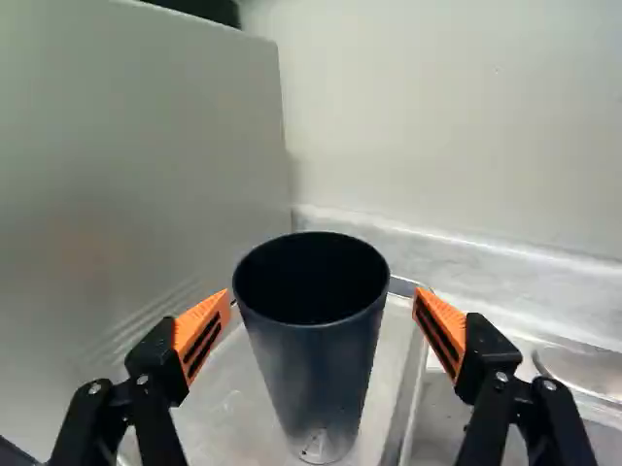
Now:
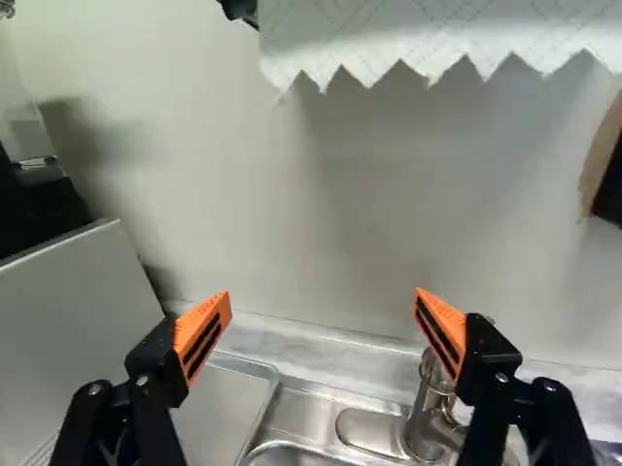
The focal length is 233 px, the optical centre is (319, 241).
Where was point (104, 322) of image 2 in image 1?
[245, 174]
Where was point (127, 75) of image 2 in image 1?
out of view
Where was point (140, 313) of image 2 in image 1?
[273, 185]
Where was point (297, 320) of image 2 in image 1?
[460, 230]
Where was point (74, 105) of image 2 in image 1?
out of view
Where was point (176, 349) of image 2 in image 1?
on the gripper
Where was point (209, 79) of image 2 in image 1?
out of view
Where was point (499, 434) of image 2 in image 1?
on the gripper
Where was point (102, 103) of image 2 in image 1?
out of view
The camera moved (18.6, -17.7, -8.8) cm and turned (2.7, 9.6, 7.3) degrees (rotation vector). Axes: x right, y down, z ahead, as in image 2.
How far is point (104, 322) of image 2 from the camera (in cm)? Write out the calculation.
In image 1: (245, 174)
Lens distortion: small
Corrected for the turn = (245, 174) rotated by (-2.7, -9.6, -7.3) degrees = (192, 194)
Shift in y = 194 - 322 = -128 px
Pixels from centre = 194 - 241 = -47 px
Depth = (focal length * move down - pixels from centre * move ahead) / shift = (233 * (-17.7) - (-47) * (-8.8)) / (-128) = (-4124.1 - 413.6) / (-128) = -4537.7 / (-128) = 35.5 cm
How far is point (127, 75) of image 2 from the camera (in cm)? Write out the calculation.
In image 1: out of view, so can't triangulate
Depth by eye ≈ 32.8 cm
